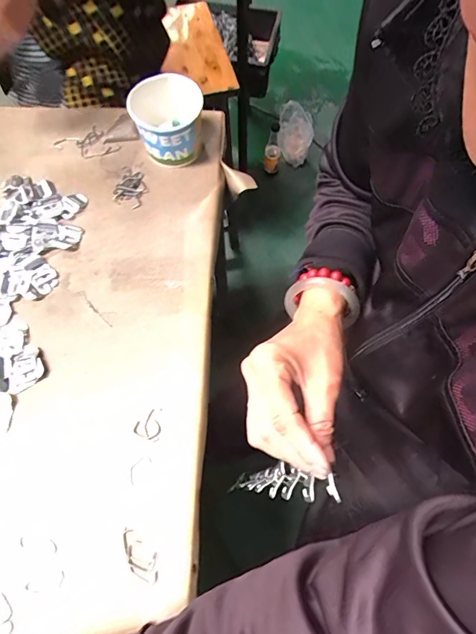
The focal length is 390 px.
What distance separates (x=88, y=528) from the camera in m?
0.389

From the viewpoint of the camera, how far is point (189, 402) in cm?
43.6

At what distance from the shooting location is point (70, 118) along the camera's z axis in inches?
21.90

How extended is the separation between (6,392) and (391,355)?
40.2 centimetres

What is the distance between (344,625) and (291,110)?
1433 millimetres

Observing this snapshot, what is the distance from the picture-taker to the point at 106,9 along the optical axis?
617 millimetres

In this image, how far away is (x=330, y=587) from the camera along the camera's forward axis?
26.2 centimetres

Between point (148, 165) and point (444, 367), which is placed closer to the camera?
point (444, 367)

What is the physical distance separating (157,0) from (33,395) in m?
0.727

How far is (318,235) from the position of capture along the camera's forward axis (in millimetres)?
384

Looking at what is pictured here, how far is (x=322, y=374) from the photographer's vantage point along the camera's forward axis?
27.0 cm

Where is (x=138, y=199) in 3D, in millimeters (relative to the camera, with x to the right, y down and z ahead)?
(-133, -158, 528)

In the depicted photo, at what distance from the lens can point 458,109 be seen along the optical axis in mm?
178

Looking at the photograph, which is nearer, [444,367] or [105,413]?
[444,367]

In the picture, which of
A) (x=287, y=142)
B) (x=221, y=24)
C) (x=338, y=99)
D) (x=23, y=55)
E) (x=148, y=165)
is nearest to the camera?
(x=148, y=165)

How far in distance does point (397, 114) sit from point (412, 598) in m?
0.279

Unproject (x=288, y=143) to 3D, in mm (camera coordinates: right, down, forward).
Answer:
(187, -636, 1444)

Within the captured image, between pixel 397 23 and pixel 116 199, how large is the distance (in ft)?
1.381

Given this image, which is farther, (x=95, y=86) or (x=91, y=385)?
(x=95, y=86)

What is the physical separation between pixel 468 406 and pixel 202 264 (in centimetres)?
34.2

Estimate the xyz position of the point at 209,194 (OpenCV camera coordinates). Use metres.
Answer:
(-0.039, -0.165, 0.528)

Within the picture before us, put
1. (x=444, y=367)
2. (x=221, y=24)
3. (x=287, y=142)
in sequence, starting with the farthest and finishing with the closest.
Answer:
(x=287, y=142) → (x=221, y=24) → (x=444, y=367)

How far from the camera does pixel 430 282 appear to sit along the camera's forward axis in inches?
10.45
